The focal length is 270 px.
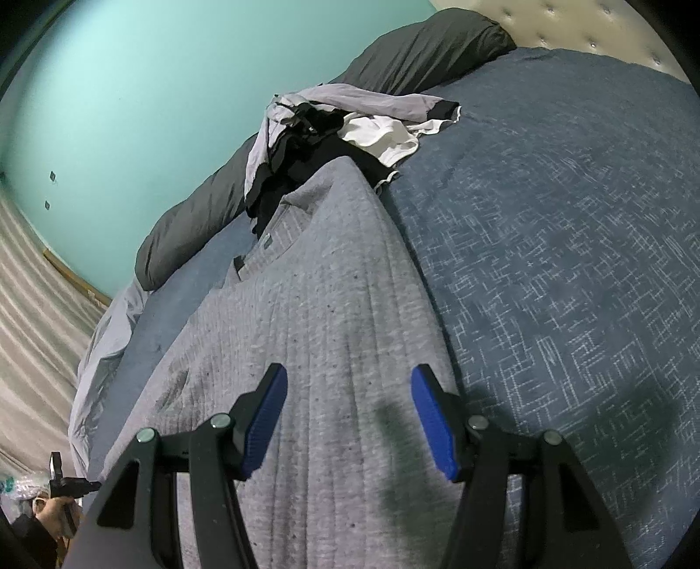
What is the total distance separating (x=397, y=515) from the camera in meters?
0.103

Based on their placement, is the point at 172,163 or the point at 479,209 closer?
the point at 479,209

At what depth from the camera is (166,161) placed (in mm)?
964

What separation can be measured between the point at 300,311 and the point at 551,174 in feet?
0.913

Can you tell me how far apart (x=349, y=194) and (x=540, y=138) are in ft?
0.838

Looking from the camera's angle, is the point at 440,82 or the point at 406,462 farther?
the point at 440,82

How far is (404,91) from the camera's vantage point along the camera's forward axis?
0.581 m

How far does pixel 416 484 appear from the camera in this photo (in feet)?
0.366

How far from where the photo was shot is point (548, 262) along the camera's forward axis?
154 mm

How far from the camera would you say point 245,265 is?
1.470 ft

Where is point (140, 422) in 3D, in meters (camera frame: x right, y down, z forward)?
(-0.381, 0.224, 0.343)

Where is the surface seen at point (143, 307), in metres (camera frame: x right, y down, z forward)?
(-1.119, 0.042, 1.153)

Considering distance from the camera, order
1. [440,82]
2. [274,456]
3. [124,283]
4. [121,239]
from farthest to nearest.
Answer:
[124,283] → [121,239] → [440,82] → [274,456]

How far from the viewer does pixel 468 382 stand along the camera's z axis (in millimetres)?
148

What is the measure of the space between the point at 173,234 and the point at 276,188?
29.88 inches

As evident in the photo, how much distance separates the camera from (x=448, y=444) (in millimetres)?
69

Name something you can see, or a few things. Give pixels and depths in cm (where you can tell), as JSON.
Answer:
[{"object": "grey ribbed shirt", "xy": [315, 285], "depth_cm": 23.6}, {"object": "blue patterned bedspread", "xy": [547, 219], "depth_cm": 17.0}, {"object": "dark grey pillow", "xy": [420, 48]}]
